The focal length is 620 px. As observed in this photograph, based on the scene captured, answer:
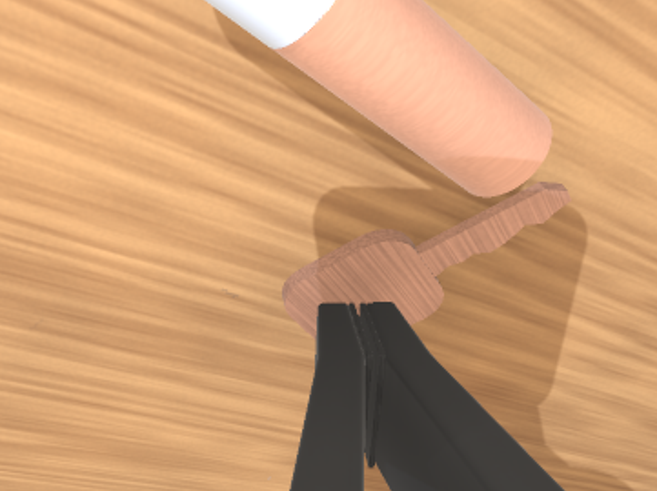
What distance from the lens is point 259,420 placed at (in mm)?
145

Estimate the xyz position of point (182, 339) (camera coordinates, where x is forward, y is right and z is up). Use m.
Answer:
(0.118, -0.029, -0.018)

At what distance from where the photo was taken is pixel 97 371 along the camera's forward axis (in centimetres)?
12.0

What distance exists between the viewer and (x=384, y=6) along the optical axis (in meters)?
0.068

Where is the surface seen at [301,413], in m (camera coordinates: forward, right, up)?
(0.146, -0.007, -0.040)

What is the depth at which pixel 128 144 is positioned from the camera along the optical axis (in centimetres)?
8.6

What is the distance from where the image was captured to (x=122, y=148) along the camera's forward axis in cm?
8.6

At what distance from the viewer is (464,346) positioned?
0.140 metres

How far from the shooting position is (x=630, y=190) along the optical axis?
11.6 cm

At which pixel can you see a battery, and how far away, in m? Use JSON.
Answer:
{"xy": [364, 33], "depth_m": 0.068}

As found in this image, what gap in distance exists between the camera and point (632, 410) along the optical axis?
0.582 ft

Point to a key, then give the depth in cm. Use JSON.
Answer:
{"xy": [410, 264], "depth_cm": 11.3}
